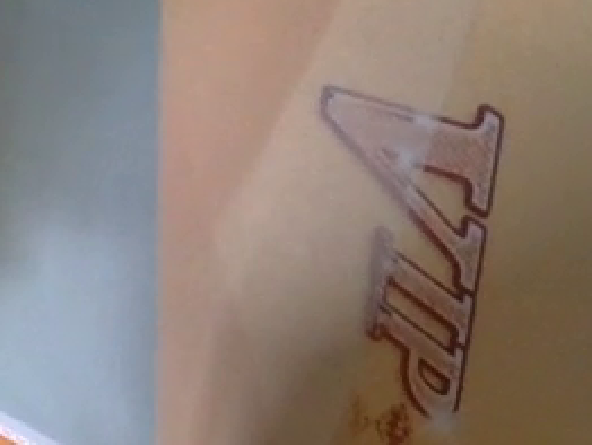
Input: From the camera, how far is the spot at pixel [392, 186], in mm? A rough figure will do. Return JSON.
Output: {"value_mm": 75}
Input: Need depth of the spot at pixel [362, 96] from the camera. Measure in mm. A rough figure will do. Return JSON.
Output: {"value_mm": 74}
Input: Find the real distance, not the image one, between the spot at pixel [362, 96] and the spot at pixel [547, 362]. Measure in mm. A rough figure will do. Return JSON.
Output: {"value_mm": 26}
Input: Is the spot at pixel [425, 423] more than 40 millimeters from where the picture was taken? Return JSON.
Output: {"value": true}
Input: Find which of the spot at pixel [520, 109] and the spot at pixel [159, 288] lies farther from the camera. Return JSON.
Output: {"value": "spot at pixel [159, 288]"}
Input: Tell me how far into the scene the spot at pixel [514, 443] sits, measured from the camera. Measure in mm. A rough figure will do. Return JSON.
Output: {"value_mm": 75}
